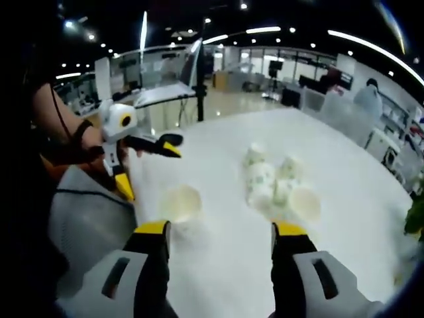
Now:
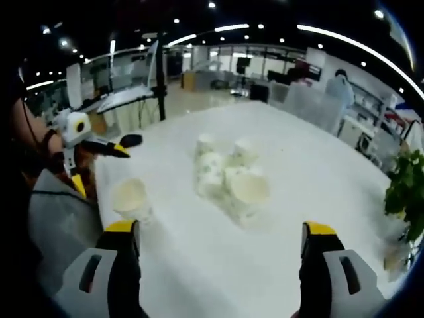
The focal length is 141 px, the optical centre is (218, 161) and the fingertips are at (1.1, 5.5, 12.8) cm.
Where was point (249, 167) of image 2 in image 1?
[299, 180]
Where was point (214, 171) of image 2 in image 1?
[268, 182]
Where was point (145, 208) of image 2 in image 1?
[199, 218]
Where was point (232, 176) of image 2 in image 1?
[286, 189]
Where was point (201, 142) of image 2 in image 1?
[252, 151]
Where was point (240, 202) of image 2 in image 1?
[296, 218]
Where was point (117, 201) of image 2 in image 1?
[168, 208]
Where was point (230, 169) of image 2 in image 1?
[281, 182]
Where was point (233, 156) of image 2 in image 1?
[282, 168]
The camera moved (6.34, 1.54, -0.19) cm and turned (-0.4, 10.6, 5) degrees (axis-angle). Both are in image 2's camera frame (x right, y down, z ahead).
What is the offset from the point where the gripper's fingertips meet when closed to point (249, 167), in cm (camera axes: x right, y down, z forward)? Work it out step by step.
Match in image 1: (299, 180)
Lens distortion: too large to triangulate
Depth ≈ 30.8 cm
Right of the camera = (x − centre x) × depth ÷ focal length = (249 − 218) × 30.8 ÷ 141 = 6.8 cm
Down from the camera = (y − centre y) × depth ÷ focal length = (167 − 161) × 30.8 ÷ 141 = 1.3 cm
From the fingertips = (right, down, depth) − fingertips = (6.8, 1.3, 30.8) − (1.1, 5.5, 12.8) = (5.7, -4.2, 18.0) cm
Between the fingers? no
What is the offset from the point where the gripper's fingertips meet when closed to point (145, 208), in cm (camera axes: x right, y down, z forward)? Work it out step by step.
Match in image 1: (199, 218)
Lens distortion: too large to triangulate
Depth ≈ 20.4 cm
Right of the camera ≈ -12.3 cm
Down from the camera ≈ 7.9 cm
From the fingertips = (right, down, depth) − fingertips = (-12.3, 7.9, 20.4) − (1.1, 5.5, 12.8) = (-13.4, 2.4, 7.6) cm
Between the fingers? no
